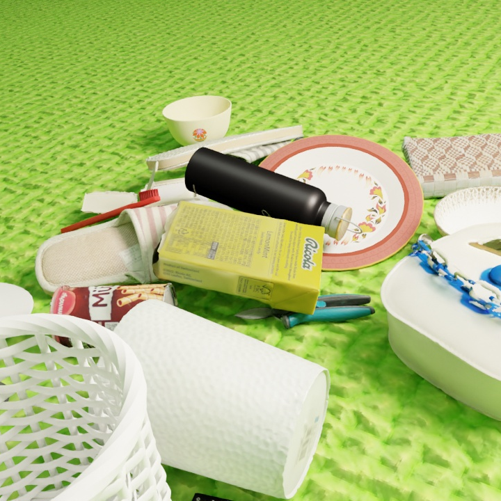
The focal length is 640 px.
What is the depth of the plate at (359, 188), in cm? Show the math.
Edges: (307, 137), (382, 261)
Actual size parallel to the image plane ~ 19.0 cm
Size in pixels = sqrt((382 - 307)**2 + (261 - 137)**2) = 145 px
Distance = focal length * actual size / size in pixels = 640 * 19.0 / 145 = 83.9 cm
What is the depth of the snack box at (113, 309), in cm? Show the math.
Edges: (50, 308), (177, 304)
Actual size parallel to the image plane ~ 13.4 cm
Size in pixels = sqrt((177 - 50)**2 + (308 - 304)**2) = 127 px
Distance = focal length * actual size / size in pixels = 640 * 13.4 / 127 = 67.5 cm
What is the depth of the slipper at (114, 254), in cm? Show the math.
Edges: (40, 285), (176, 203)
Actual size parallel to the image plane ~ 19.4 cm
Size in pixels = sqrt((176 - 40)**2 + (285 - 203)**2) = 159 px
Distance = focal length * actual size / size in pixels = 640 * 19.4 / 159 = 78.1 cm
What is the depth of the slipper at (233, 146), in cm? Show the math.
Edges: (147, 165), (302, 126)
Actual size parallel to the image plane ~ 24.9 cm
Size in pixels = sqrt((302 - 147)**2 + (165 - 126)**2) = 160 px
Distance = focal length * actual size / size in pixels = 640 * 24.9 / 160 = 99.6 cm
